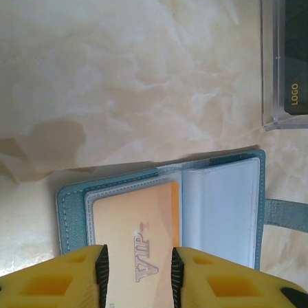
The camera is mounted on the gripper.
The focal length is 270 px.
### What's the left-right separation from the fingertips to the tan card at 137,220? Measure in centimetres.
left 0.2 cm

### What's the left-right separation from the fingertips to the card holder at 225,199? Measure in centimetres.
right 5.5 cm

